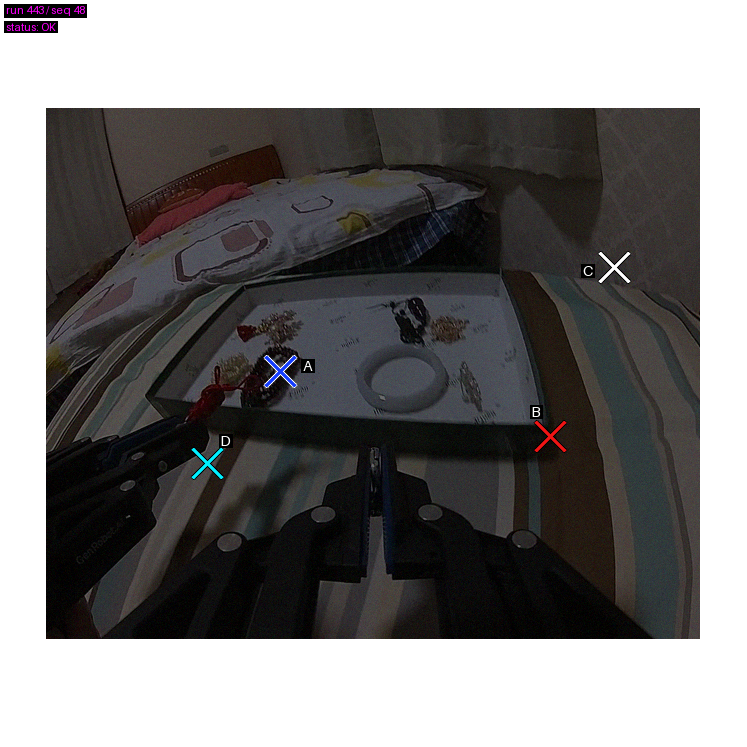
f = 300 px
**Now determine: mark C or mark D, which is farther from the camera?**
mark C

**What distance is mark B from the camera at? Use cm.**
18.0

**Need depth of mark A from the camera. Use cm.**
27.5

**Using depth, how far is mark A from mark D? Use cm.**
10.9

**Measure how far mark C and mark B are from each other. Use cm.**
71.9

